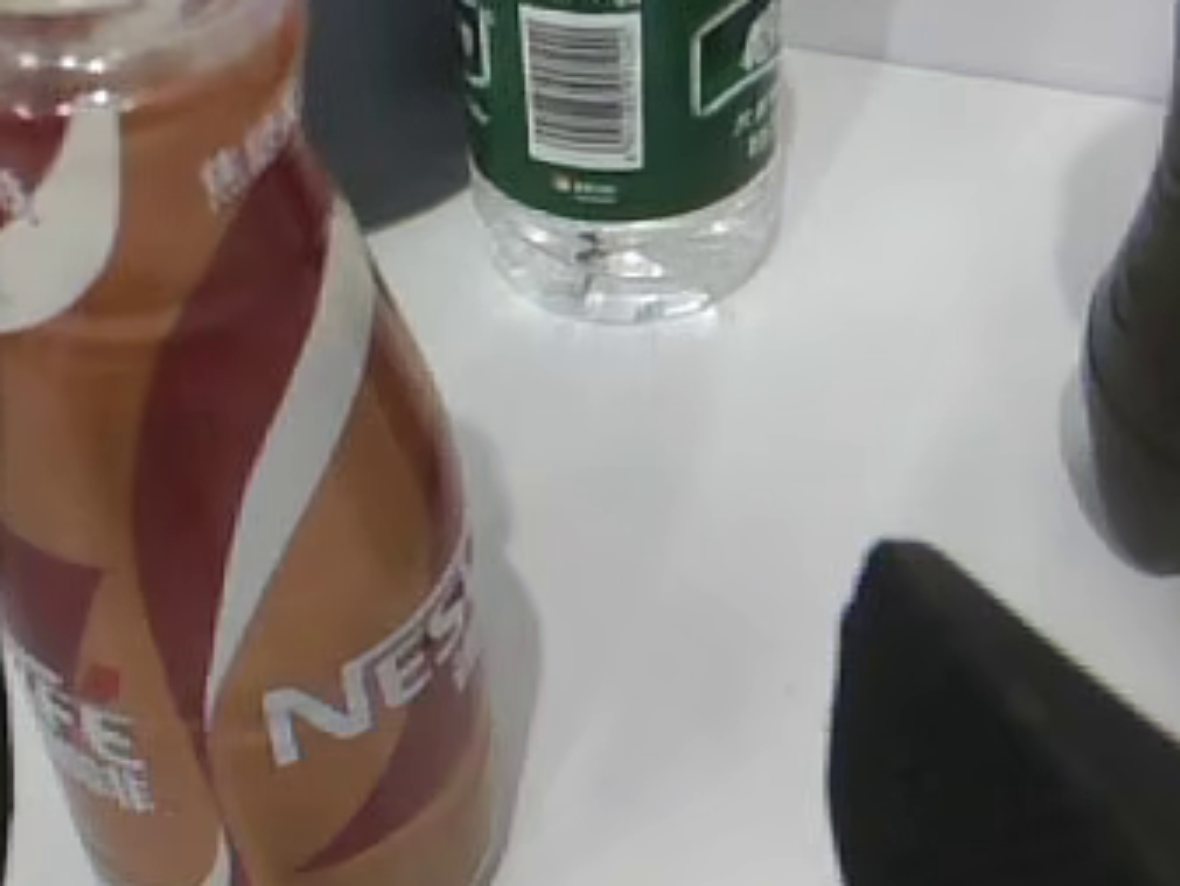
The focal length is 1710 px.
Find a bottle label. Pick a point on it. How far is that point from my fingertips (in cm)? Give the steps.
Where the fingertips would meet: pixel (425, 691), depth ≈ 12.1 cm
Bottle label: pixel (618, 71), depth ≈ 28.7 cm
Ahead = object depth - fingertip depth = 28.7 - 12.1 = 16.6 cm
Right of the fingertips ≈ 3.1 cm
Down from the fingertips ≈ -6.9 cm
Distance = √(ahead² + right² + down²) = √(16.6² + 3.1² + (-6.9)²) = 18.2 cm
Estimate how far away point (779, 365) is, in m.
0.308
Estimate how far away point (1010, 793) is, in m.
0.091
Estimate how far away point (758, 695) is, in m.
0.251
